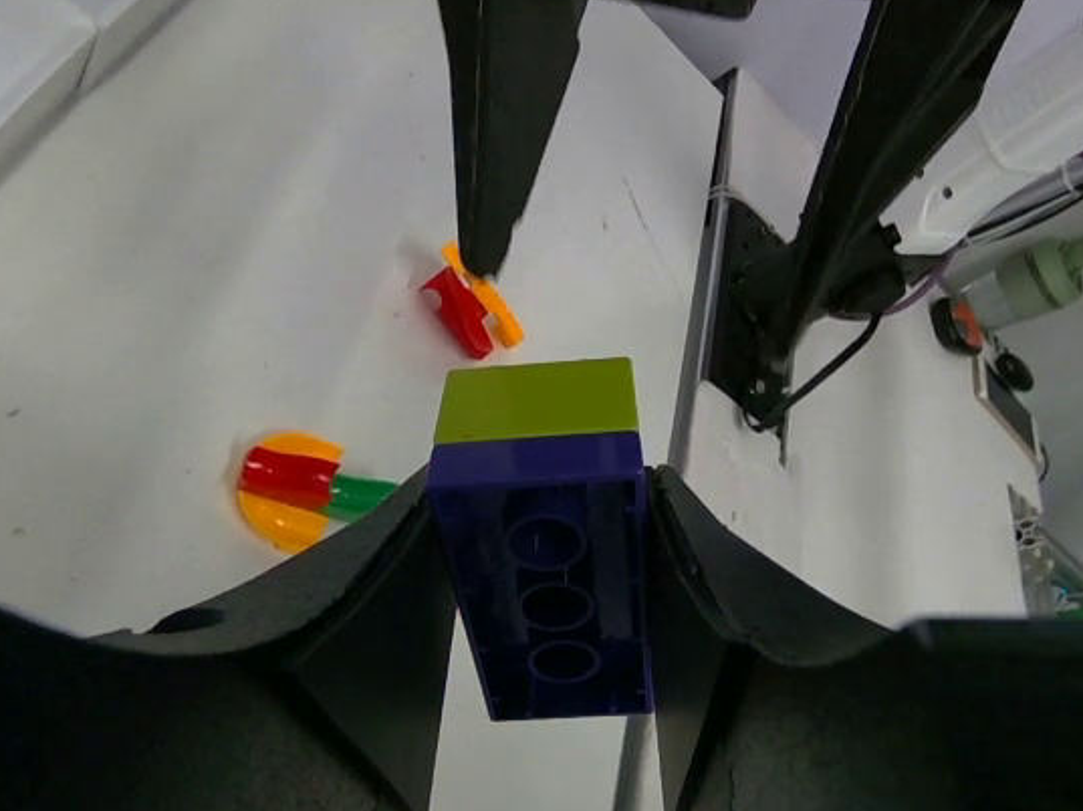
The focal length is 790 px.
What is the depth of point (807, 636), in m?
0.072
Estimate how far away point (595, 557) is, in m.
0.123
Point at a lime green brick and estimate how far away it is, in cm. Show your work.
Pixel: (575, 396)
Opposite edges: (442, 407), (633, 394)
Size in the image = √((633 − 442)² + (407 − 394)²) = 191 px
Physical size ≈ 3.1 cm
Depth = focal length × physical size / size in the image = 790 × 3.1 / 191 = 12.8 cm
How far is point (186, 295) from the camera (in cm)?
32.6
